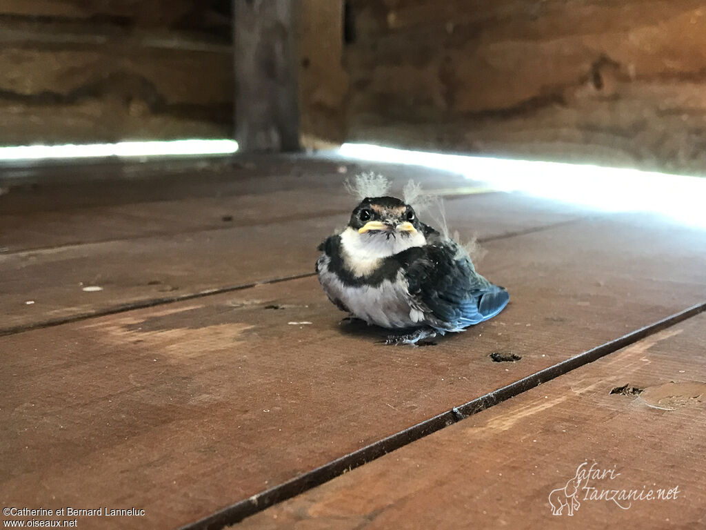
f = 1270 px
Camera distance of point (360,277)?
Roughly 56.2 centimeters.
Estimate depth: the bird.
Roughly 55.6 centimeters.
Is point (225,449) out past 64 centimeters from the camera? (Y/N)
N.
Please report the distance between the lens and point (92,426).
Roughly 46.2 centimeters.
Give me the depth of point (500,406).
Roughly 48.5 centimeters.
